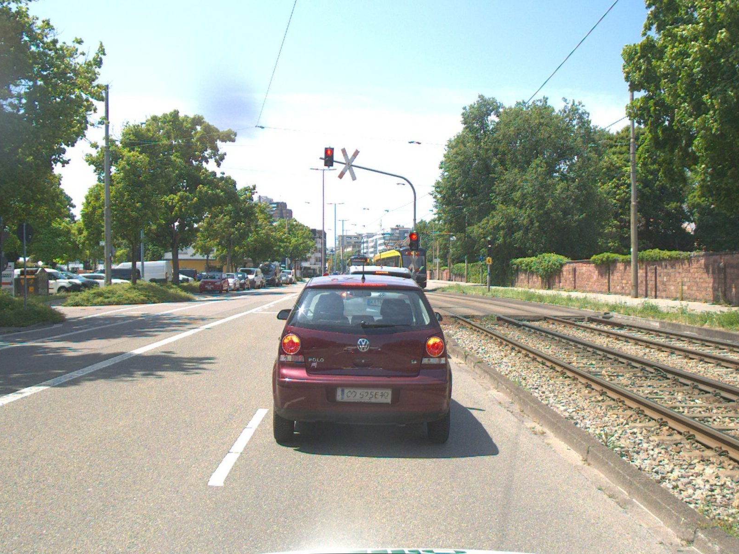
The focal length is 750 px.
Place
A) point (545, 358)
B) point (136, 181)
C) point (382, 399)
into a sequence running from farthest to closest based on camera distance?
point (136, 181) → point (545, 358) → point (382, 399)

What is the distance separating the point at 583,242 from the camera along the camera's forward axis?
79.7 meters

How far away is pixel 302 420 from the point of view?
6.43 m

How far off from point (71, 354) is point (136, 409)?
6.23 meters

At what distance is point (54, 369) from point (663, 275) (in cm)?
3093

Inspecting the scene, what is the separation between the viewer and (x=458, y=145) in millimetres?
71487

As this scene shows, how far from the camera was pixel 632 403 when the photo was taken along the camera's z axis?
899cm

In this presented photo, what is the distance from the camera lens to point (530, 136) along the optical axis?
2786 inches

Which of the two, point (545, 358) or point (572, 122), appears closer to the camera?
point (545, 358)

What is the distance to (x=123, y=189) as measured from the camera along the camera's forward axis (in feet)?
131

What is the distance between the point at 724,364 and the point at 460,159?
200 ft

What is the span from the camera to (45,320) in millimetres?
23283

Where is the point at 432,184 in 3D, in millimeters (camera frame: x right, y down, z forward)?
(6483, -9071, 76723)

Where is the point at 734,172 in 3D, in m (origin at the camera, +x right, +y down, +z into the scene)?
(12.28, -3.36, 25.11)

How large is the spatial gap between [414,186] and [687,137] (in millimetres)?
10655

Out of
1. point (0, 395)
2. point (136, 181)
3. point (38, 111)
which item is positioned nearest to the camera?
point (0, 395)

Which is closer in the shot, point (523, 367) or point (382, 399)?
point (382, 399)

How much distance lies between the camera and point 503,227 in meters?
69.8

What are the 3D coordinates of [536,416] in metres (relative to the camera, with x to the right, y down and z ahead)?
(1.86, 1.47, 8.30)

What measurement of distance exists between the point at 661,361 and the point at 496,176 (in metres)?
59.7

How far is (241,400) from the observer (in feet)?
29.2

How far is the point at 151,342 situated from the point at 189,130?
37956 mm

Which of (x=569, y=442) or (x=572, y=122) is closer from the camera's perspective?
(x=569, y=442)
